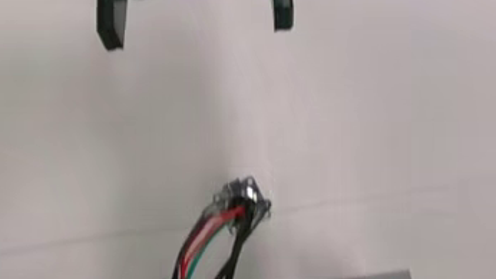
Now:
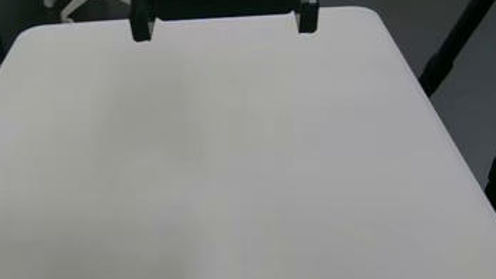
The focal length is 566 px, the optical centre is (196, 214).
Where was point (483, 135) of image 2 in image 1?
out of view
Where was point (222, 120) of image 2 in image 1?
out of view
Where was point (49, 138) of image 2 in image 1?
out of view
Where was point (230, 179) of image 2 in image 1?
out of view
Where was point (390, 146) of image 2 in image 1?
out of view
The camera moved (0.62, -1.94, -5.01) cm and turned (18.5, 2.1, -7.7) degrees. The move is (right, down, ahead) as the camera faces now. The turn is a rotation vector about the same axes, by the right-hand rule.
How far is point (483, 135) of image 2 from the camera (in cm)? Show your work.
Same point in image 1: out of view, so can't triangulate
Depth ~ 214.8 cm
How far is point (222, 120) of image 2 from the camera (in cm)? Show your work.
Same point in image 1: out of view, so can't triangulate
Depth ~ 86.0 cm
